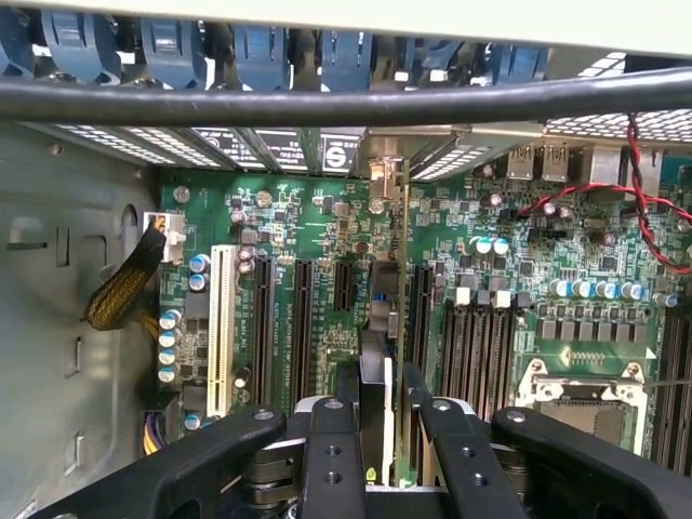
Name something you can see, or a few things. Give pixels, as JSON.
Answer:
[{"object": "gpu", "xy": [384, 308]}]

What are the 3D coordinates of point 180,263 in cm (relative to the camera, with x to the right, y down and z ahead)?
(-8.5, -0.1, 21.9)

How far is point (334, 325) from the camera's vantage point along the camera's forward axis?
22.7cm

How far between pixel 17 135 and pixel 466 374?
0.22m

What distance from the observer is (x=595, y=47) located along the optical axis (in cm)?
7.1

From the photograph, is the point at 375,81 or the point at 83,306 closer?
the point at 375,81

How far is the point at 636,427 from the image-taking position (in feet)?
0.78

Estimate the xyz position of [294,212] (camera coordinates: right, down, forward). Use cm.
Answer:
(-2.6, -2.7, 22.2)

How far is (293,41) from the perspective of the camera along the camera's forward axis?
104 millimetres

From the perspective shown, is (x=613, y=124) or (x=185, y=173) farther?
(x=185, y=173)

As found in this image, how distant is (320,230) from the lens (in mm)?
223

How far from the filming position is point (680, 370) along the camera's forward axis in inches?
9.20

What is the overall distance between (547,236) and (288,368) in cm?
15.1

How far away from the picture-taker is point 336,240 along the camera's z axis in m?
0.22

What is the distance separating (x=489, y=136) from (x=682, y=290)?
0.19m

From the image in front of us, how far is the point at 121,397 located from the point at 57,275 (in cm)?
7.9

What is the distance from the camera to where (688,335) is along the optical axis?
0.23 metres

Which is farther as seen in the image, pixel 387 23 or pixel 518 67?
pixel 518 67
